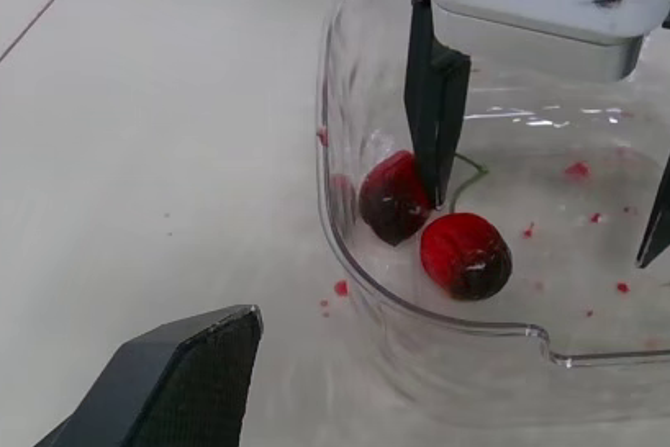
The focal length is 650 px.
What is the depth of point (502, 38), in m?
0.12
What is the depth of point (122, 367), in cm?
7.1
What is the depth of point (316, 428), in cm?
20.8
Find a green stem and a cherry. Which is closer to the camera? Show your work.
Green stem: pixel (480, 171), depth ≈ 26.8 cm
Cherry: pixel (466, 257), depth ≈ 22.3 cm
Comparison: 22.3 < 26.8
Closer to the camera: cherry
